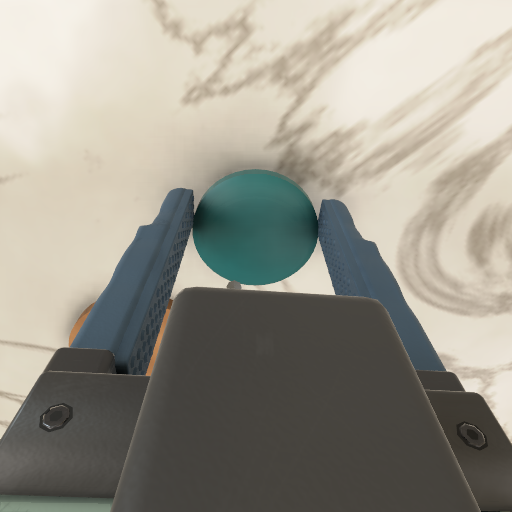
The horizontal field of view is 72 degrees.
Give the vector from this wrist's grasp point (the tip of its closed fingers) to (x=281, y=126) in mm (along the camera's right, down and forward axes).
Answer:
(12, -43, 9)

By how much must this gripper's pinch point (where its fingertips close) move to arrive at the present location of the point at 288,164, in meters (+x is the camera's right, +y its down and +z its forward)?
(0.017, -0.027, 0.019)

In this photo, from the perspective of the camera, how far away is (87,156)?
0.601ft

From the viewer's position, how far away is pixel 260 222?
16.1cm

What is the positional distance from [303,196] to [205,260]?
0.187 ft

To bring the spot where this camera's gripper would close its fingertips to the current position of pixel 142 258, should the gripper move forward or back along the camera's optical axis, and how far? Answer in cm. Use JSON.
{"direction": "back", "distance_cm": 5.7}

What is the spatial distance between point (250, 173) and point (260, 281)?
0.055 m

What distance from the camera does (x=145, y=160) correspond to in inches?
7.27

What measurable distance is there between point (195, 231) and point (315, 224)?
0.056 meters

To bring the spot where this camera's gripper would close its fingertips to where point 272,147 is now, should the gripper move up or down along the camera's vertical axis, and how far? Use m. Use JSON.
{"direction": "up", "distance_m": 0.034}

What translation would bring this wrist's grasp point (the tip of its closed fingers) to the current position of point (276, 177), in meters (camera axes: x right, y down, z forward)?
(0.009, -0.012, -0.015)

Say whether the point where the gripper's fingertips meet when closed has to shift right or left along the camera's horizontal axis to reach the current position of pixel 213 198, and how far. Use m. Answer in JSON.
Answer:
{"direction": "left", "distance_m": 0.019}

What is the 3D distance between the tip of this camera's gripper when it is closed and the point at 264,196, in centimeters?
1.4

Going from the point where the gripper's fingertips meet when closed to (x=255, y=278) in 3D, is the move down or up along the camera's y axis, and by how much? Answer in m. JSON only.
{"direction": "down", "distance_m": 0.033}

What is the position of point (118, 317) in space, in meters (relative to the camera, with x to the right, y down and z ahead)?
(-0.034, 0.015, 0.088)

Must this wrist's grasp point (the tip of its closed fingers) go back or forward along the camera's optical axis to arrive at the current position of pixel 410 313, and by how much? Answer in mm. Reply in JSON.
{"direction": "back", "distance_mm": 68}

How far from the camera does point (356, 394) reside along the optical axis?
0.123ft

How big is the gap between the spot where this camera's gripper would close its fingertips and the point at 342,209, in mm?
40

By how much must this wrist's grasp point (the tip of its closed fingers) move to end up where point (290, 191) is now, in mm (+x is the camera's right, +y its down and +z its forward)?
(15, -7, -13)

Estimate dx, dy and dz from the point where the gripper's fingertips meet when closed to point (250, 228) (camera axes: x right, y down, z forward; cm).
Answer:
(-0.3, 0.9, -0.5)
